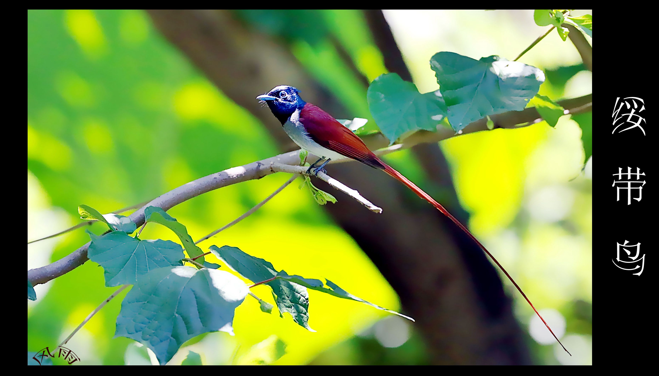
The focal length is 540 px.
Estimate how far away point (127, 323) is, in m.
0.314
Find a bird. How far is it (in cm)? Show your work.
Location: (346, 145)
Opposite edges: (269, 93), (570, 353)
Apparent size = √((570 - 269)² + (353 - 93)²) = 398 px
Real size ≈ 36.1 cm
Distance = focal length × real size / apparent size = 540 × 36.1 / 398 = 49.0 cm
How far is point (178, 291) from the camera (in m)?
0.328
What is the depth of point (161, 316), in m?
0.321
